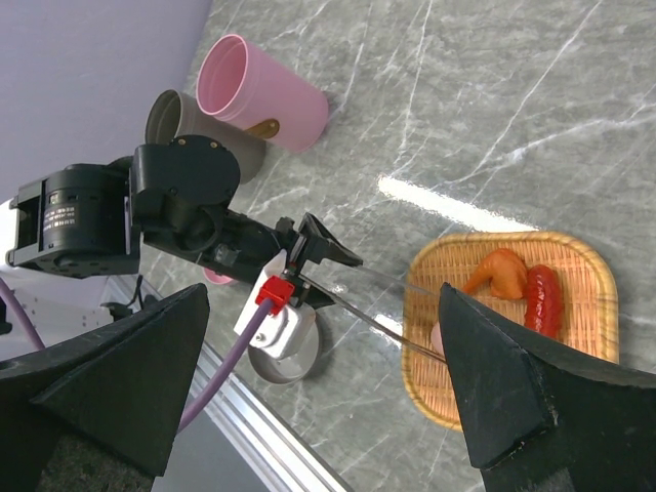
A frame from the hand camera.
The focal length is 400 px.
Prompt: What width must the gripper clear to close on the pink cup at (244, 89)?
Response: 3.9 inches

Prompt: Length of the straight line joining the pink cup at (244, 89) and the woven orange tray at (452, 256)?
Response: 12.4 inches

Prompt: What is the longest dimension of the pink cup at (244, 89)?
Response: 7.2 inches

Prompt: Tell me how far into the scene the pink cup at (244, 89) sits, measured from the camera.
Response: 19.1 inches

